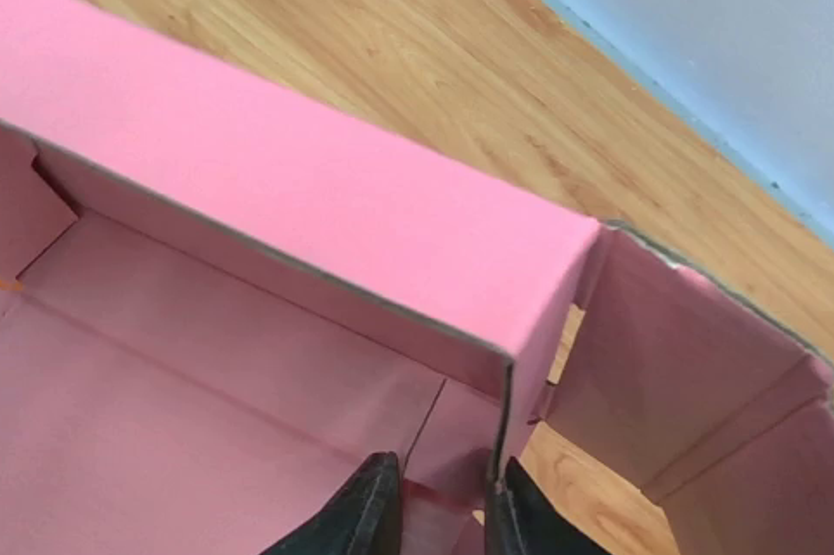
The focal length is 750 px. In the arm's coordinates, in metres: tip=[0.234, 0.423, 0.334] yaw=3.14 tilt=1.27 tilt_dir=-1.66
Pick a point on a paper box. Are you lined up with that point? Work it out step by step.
Paper box: at (284, 313)
Where the gripper would land if lowered vertically: (407, 472)
Error right in the picture ≈ -0.026 m
Error up in the picture ≈ 0.038 m
Picture right, in the arm's axes = (cos(yaw), sin(yaw)) = (cos(3.14), sin(3.14)) = (-1.000, 0.002)
Picture up, in the arm's axes = (-sin(yaw), cos(yaw)) = (-0.002, -1.000)
Move = error right × picture right + error up × picture up = -0.026 × (-1.000, 0.002) + 0.038 × (-0.002, -1.000) = (0.026, -0.038) m
Goal = tip + move = (0.234, 0.423) + (0.026, -0.038) = (0.260, 0.385) m
Length of the move = √(0.026² + (-0.038)²) = 0.046 m
Lined up (within 0.02 m)? 0.046 ≥ 0.02, so no
